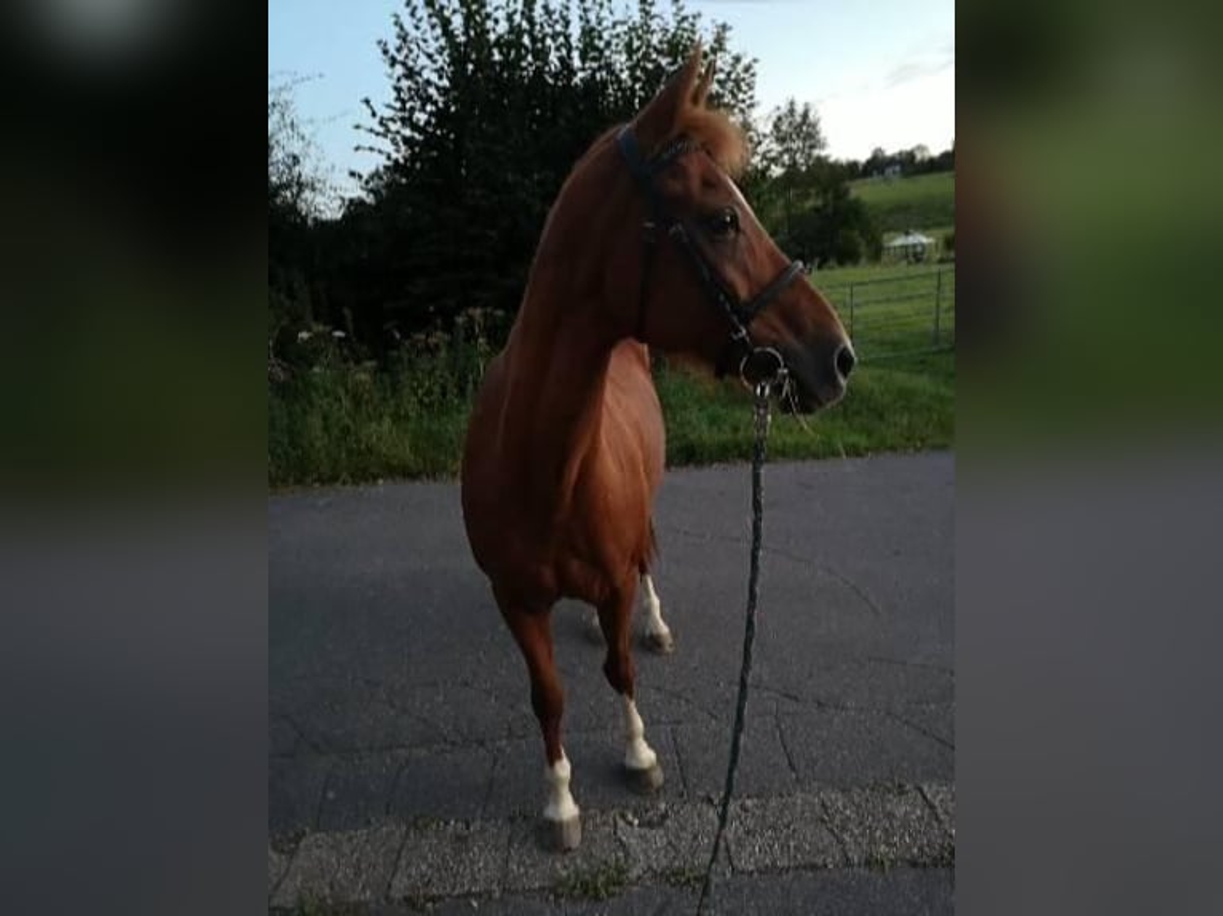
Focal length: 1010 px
(1) What depth would a depth sensor at the camera report for the chestnut horse?
1) 3.9 feet
2) 8.1 feet
3) 34.0 feet
4) 16.6 feet
Solution: 2
